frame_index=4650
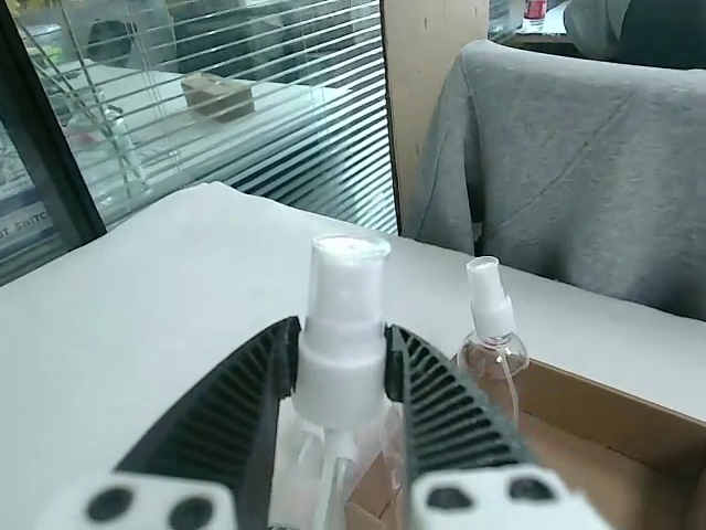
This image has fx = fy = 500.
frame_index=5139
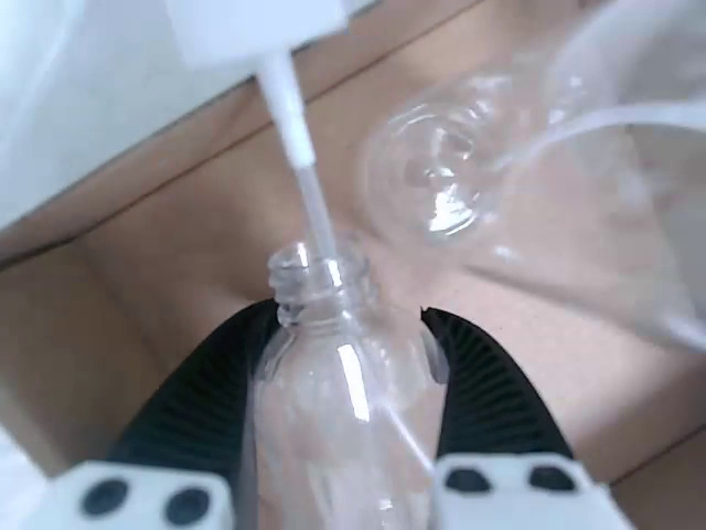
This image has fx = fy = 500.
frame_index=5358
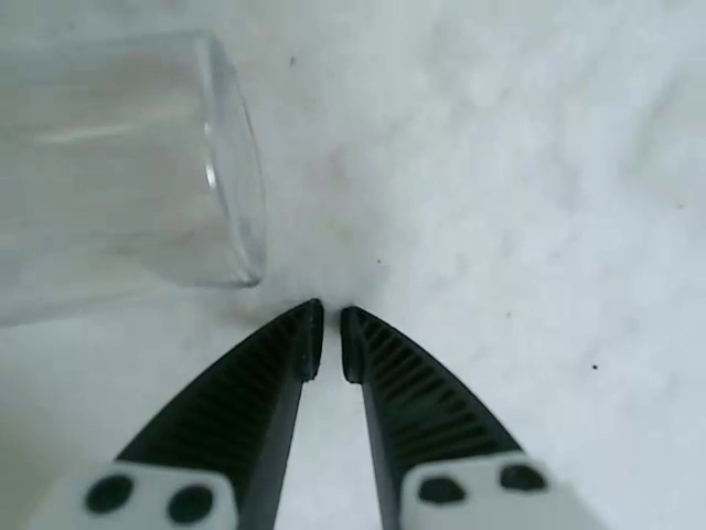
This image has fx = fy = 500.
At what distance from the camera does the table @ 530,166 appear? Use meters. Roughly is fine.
0.14
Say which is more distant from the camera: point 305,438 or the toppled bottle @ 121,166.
point 305,438
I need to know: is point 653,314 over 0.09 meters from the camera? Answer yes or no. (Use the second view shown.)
Yes
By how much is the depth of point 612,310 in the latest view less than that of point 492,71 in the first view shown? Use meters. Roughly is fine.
0.33
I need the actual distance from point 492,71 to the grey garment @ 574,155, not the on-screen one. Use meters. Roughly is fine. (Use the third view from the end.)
0.11
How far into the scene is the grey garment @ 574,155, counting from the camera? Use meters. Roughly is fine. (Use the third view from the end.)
0.47
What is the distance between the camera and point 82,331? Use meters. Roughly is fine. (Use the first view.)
0.54
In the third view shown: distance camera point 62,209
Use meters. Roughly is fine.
0.13
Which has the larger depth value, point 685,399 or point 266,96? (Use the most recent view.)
point 685,399
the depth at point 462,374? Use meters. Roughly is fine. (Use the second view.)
0.11
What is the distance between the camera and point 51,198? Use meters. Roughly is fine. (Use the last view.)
0.13
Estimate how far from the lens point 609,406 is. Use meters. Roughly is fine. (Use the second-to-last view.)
0.17
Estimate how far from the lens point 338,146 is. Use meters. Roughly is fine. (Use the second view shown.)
0.14
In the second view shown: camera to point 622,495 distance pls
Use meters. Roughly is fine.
0.17
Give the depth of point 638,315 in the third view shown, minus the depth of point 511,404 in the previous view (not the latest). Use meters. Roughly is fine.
0.06
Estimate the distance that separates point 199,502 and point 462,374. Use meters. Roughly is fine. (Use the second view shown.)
0.06
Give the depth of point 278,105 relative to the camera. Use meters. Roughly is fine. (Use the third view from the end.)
1.00
